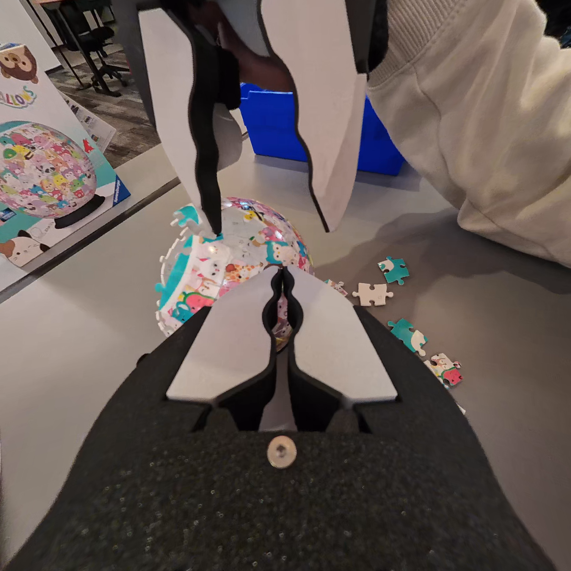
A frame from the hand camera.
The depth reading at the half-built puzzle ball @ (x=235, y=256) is 5.4 in.
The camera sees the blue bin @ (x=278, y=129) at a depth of 15.5 in.
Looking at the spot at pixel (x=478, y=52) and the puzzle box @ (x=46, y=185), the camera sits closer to the spot at pixel (x=478, y=52).
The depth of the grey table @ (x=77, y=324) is 10.7 in.
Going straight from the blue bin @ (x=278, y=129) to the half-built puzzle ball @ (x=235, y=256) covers 13.8 in.
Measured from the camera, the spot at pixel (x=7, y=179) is 11.7 in away.
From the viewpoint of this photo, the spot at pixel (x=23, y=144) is 11.7 in away.
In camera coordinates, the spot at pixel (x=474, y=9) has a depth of 5.4 in.
